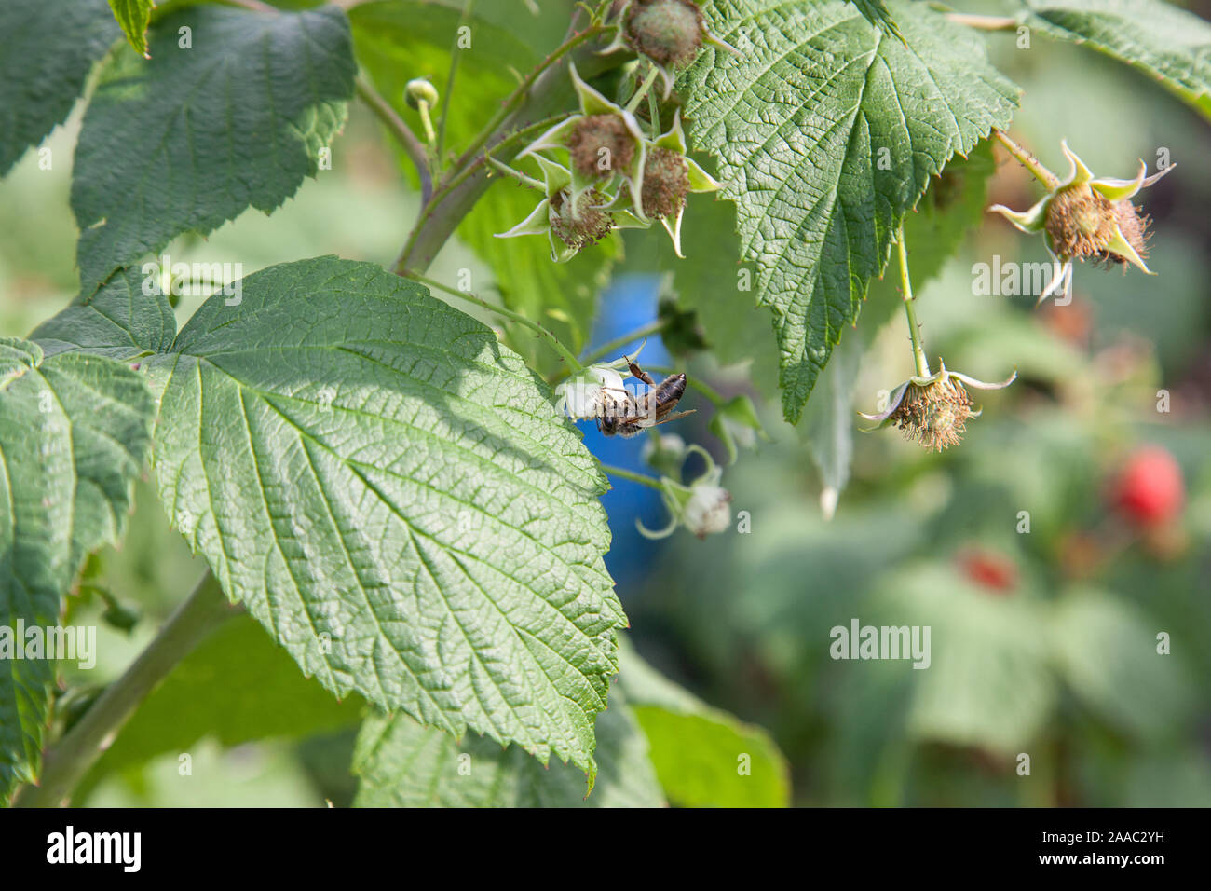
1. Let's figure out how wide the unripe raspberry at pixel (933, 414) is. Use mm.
Width-wise, the unripe raspberry at pixel (933, 414) comes in at 11 mm.
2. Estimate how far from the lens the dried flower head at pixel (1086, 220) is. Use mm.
The dried flower head at pixel (1086, 220) has a depth from the camera of 229 mm.
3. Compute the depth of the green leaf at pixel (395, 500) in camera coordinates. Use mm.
From the lens, the green leaf at pixel (395, 500) is about 214 mm away.
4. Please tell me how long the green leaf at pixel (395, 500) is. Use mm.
The span of the green leaf at pixel (395, 500) along its longest direction is 82 mm.
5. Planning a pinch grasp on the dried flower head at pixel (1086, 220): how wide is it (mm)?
For the dried flower head at pixel (1086, 220), the width is 24 mm.
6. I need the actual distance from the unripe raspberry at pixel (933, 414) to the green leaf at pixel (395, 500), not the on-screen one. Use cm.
Going straight from the unripe raspberry at pixel (933, 414) to the green leaf at pixel (395, 500) covers 8 cm.
